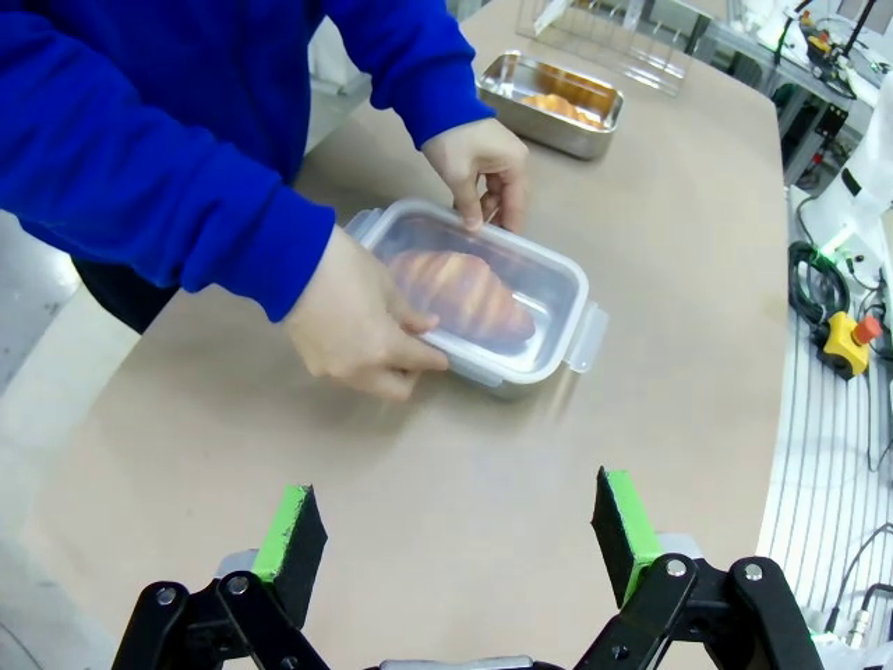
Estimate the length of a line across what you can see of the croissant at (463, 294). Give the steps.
Real span ≈ 13.3 cm
Opposite edges: (406, 251), (524, 340)
Span in the image = √((524 - 406)² + (340 - 251)²) = 148 px
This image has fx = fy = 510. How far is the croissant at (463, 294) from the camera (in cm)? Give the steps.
Depth = focal length · real span / span in the image = 510 · 13.3 / 148 = 45.8 cm
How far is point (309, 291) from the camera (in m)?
0.307
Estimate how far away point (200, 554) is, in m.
0.334
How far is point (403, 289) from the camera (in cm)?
44.0
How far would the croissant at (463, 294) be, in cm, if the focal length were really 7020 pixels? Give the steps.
Depth = focal length · real span / span in the image = 7020 · 13.3 / 148 = 630.9 cm
